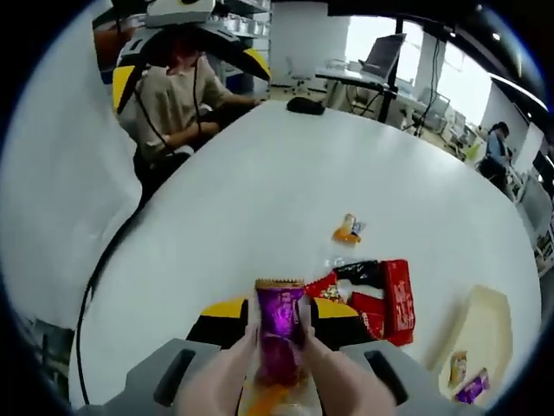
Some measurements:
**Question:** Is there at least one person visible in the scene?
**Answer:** Yes, there is.

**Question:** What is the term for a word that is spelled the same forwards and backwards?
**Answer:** A palindrome.

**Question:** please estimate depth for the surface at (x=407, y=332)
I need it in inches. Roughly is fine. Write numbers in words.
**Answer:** four inches

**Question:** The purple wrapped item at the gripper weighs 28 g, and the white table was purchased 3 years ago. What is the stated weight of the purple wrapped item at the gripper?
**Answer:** The purple wrapped item at the gripper weighs 28 g.

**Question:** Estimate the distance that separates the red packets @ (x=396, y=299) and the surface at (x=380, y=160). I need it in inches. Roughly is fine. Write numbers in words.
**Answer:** ten inches

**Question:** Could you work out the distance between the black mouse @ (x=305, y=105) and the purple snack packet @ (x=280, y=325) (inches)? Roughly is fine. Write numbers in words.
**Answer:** eighteen inches

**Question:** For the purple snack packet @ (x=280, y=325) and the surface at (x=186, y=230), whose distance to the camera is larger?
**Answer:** the surface at (x=186, y=230)

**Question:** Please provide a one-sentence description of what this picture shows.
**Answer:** A gripper is positioned at a purple wrapped item above a white table bearing other small packets and a shallow tray, with people and office furniture in the background.

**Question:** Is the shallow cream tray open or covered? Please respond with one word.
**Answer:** Open

